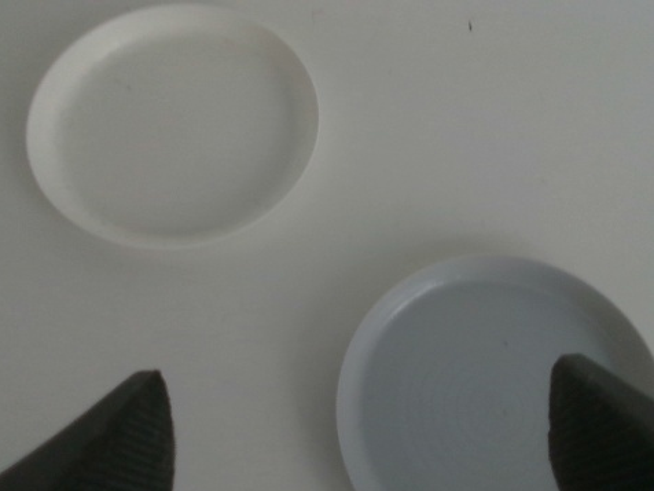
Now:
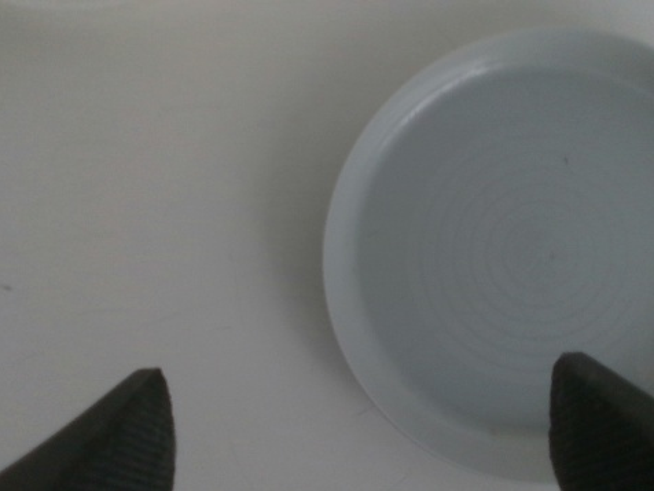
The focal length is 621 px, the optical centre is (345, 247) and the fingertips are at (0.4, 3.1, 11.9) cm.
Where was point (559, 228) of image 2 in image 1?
[507, 392]
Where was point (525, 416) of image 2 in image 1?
out of view
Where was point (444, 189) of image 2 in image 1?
[421, 364]
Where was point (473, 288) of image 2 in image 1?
[447, 437]
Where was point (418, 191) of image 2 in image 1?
[402, 366]
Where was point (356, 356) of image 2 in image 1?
[360, 487]
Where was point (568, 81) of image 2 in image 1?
[501, 290]
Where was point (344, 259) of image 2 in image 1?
[350, 415]
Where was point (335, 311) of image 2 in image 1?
[344, 453]
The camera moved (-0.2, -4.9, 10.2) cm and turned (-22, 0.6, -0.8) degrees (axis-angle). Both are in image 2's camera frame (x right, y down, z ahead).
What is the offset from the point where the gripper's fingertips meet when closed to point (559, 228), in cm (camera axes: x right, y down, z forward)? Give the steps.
Same point in image 1: (507, 392)
Lens distortion: small
Corrected for the turn = (507, 392) rotated by (22, -0.6, 0.8) degrees = (497, 152)
Parallax in y = 152 - 228 = -76 px
Pixels from centre = 152 - 247 = -95 px
Depth = (focal length · move down - pixels from centre · move ahead) / parallax = (621 · (-4.9) - (-95) · 10.2) / (-76) = (-3042.9 - (-969)) / (-76) = -2073.9 / (-76) = 27.3 cm
Right of the camera = (x - centre x) · depth / focal length = (559 - 345) · 27.3 / 621 = 9.4 cm
Down from the camera = (y - centre y) · depth / focal length = (228 - 247) · 27.3 / 621 = -0.8 cm
Offset = (right, down, depth) - fingertips = (9.4, -0.8, 27.3) - (0.4, 3.1, 11.9) = (9.0, -3.9, 15.4) cm
Is that point where the fingertips would close? no
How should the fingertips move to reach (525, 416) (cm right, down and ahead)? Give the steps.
Same point in image 1: out of view, so can't triangulate
Estimated depth ≈ 25.8 cm
Right of the camera = (x - centre x) · depth / focal length = (525 - 345) · 25.8 / 621 = 7.5 cm
Down from the camera = (y - centre y) · depth / focal length = (416 - 247) · 25.8 / 621 = 7.0 cm
Offset = (right, down, depth) - fingertips = (7.5, 7.0, 25.8) - (0.4, 3.1, 11.9) = (7.1, 3.9, 13.9) cm
Is that point where the fingertips would close? no
